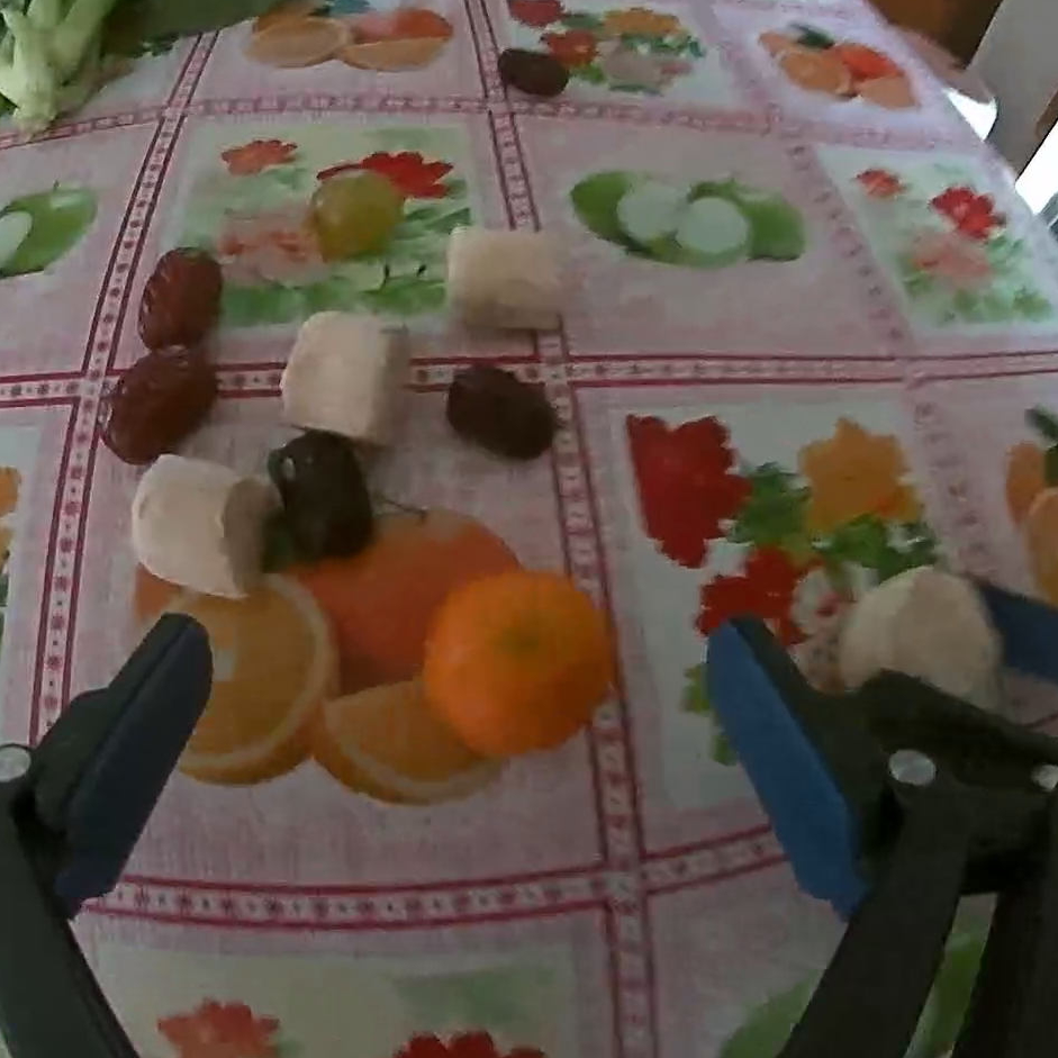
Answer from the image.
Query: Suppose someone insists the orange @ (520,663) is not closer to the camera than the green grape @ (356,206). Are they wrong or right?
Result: wrong
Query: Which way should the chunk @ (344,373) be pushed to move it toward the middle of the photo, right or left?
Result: right
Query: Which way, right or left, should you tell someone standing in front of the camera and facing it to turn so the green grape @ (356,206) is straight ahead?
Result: right
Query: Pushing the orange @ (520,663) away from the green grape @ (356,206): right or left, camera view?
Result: right
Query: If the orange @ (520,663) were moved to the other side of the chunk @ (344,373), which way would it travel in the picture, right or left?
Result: left
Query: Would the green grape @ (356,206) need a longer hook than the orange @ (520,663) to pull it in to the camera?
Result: yes
